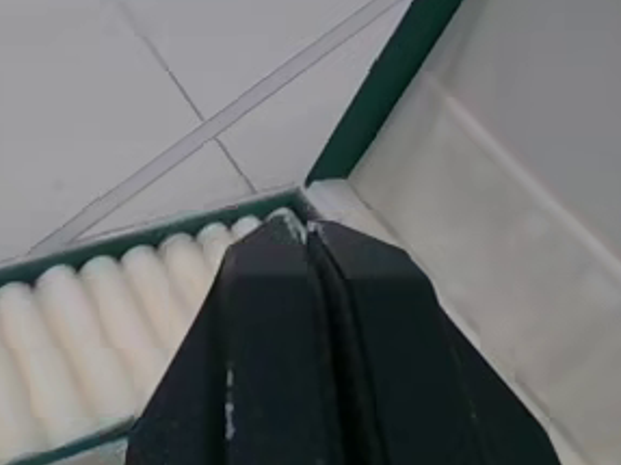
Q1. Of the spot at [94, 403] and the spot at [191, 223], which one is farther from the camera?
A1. Measured from the camera, the farther of the spot at [191, 223] and the spot at [94, 403] is the spot at [191, 223].

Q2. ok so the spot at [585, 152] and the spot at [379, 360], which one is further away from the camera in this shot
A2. Ranking the spot at [585, 152] and the spot at [379, 360] by depth, the farther comes out as the spot at [585, 152].

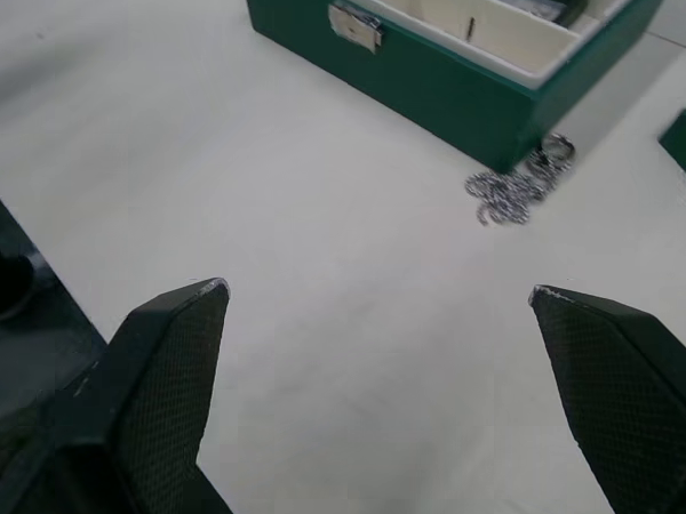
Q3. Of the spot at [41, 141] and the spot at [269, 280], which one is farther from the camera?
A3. Measured from the camera, the farther of the spot at [269, 280] and the spot at [41, 141] is the spot at [41, 141].

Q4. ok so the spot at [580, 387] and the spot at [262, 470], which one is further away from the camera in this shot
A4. Ranking the spot at [580, 387] and the spot at [262, 470] by depth, the farther comes out as the spot at [262, 470].

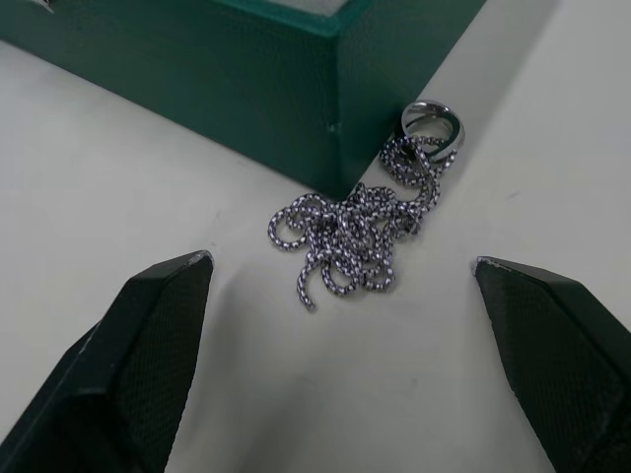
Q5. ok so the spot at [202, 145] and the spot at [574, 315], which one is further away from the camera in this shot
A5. Ranking the spot at [202, 145] and the spot at [574, 315] by depth, the farther comes out as the spot at [202, 145].

